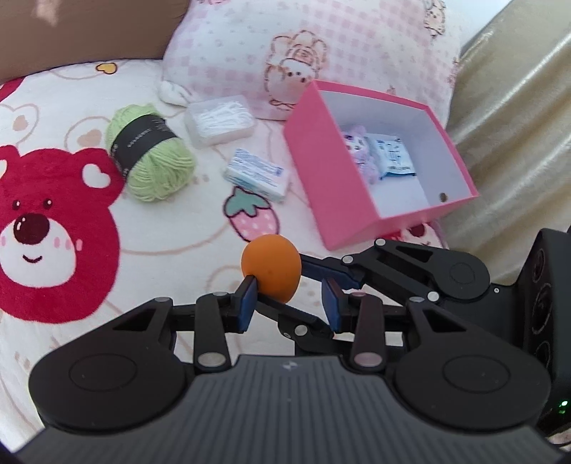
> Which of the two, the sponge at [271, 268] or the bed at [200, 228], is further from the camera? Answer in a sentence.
My answer is the bed.
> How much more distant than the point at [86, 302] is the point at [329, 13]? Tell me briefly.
Approximately 0.128 m.
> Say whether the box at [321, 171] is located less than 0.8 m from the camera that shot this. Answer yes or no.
yes
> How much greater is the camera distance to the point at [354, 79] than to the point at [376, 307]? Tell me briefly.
0.323 m, approximately.
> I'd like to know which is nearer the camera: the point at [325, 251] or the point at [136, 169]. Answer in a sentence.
Pretty sure it's the point at [136, 169].
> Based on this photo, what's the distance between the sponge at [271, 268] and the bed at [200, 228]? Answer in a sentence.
My estimate is 0.157 m.
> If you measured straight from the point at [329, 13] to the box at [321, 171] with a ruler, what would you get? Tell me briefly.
Roughly 0.274 m in a straight line.
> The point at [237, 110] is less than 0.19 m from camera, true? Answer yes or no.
no
